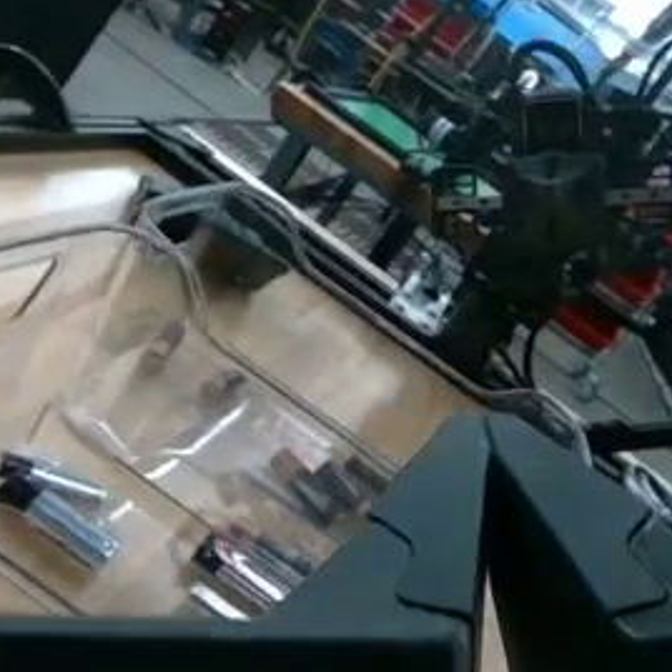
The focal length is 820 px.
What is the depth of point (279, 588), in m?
0.378
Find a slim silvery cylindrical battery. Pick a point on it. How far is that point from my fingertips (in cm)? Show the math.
Where the fingertips would meet: pixel (492, 456), depth ≈ 11.0 cm
Slim silvery cylindrical battery: pixel (51, 515), depth ≈ 32.2 cm
Ahead = object depth − fingertip depth = 32.2 − 11.0 = 21.2 cm
Right of the fingertips ≈ -15.6 cm
Down from the fingertips ≈ 6.1 cm
Straight-line distance = √(ahead² + right² + down²) = √(21.2² + (-15.6)² + 6.1²) = 27.0 cm
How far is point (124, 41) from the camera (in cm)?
532.0
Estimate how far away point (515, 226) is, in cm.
59.8
